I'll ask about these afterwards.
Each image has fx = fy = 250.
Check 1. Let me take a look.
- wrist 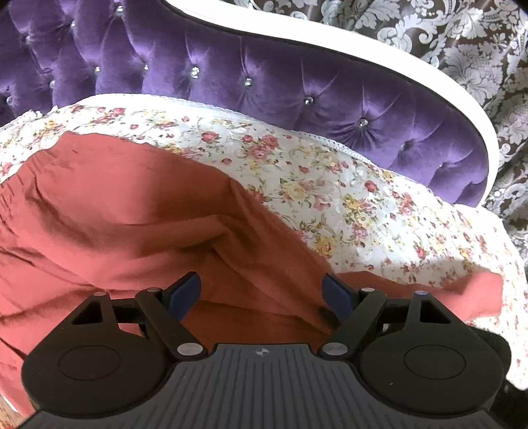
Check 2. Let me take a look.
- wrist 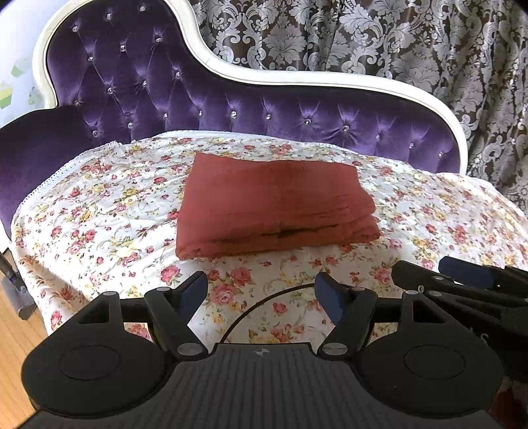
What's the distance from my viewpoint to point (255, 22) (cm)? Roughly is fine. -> 52
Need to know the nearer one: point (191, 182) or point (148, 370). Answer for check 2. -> point (148, 370)
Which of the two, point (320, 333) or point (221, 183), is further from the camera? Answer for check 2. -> point (221, 183)
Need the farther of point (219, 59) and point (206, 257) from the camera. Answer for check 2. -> point (219, 59)
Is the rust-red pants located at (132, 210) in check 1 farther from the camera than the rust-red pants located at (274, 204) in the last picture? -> No.
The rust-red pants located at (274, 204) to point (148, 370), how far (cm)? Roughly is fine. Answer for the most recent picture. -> 30
